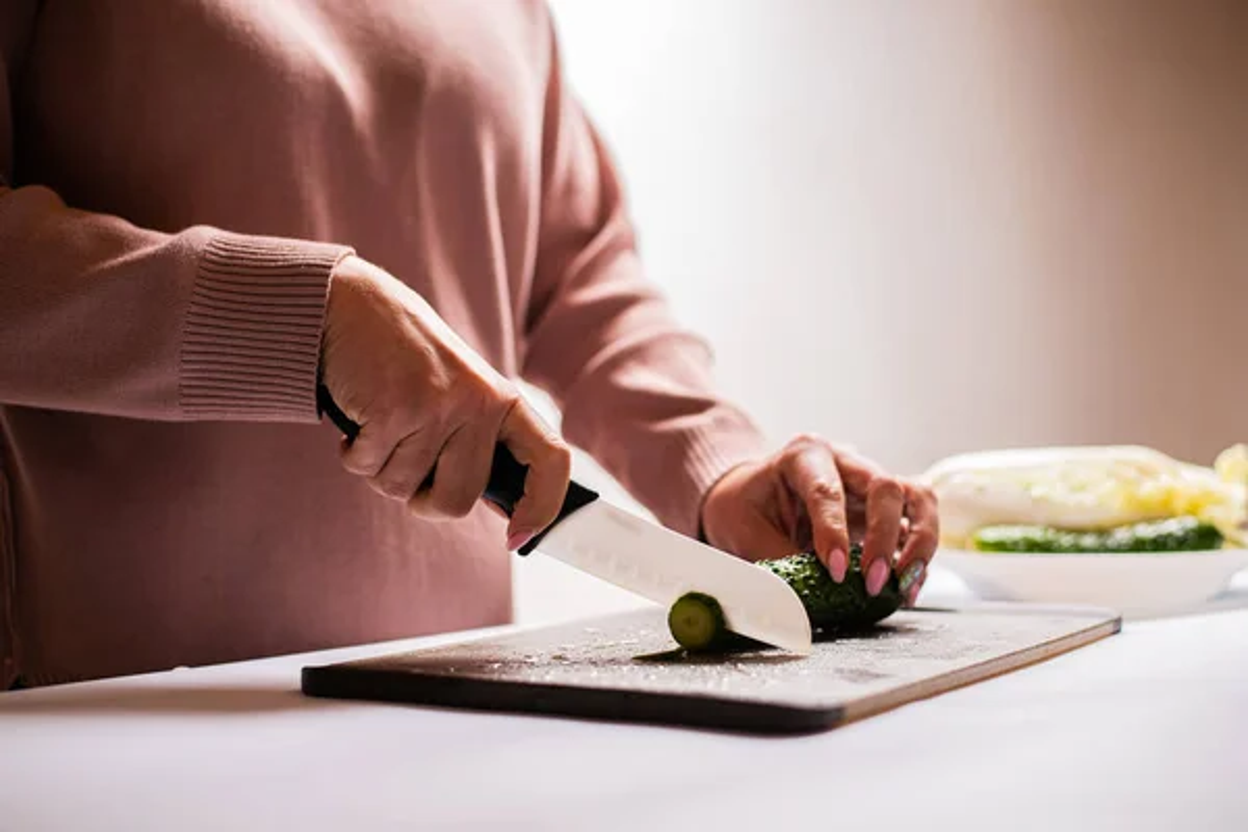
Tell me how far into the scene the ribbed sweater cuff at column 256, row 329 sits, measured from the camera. 1099 mm
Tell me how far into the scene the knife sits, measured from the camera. 1176 mm
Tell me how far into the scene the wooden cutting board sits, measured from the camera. 1055 mm
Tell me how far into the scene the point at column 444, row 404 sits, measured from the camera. 1078 mm
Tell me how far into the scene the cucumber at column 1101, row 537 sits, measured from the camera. 1586 mm
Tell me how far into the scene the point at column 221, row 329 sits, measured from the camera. 1113 mm
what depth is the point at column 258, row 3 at 1338 mm
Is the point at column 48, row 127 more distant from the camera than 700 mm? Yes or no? yes
